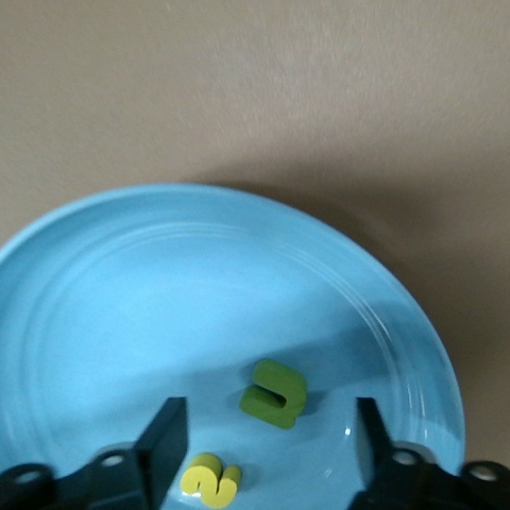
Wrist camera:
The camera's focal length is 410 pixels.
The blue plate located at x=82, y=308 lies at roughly 164 mm from the camera.
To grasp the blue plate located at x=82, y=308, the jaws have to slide left.
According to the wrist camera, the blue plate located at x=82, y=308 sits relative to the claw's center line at 42 mm up.
